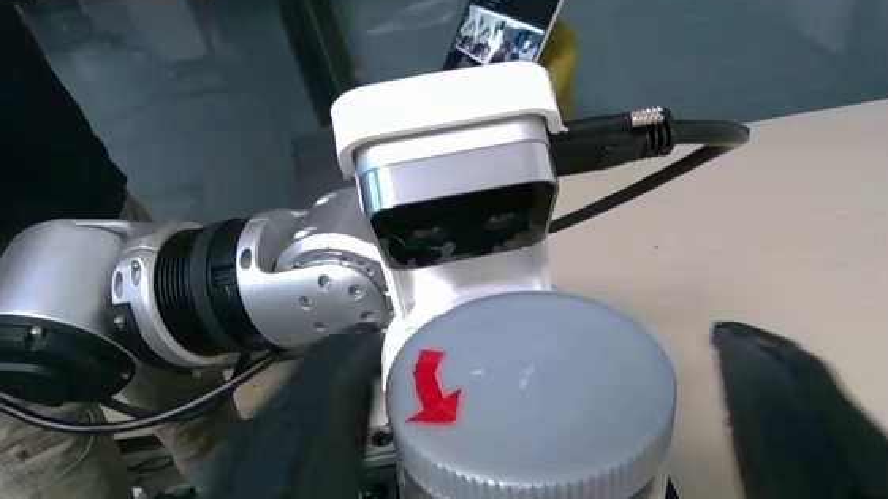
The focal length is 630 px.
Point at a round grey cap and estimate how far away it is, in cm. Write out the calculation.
Location: (532, 399)
Endpoints: (388, 407), (673, 407)
Size in the image = 673 - 388 = 285 px
Actual size ≈ 5.1 cm
Depth = focal length · actual size / size in the image = 630 · 5.1 / 285 = 11.3 cm
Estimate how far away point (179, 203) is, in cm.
128.4
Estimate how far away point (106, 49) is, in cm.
111.0
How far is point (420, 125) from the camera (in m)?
0.151
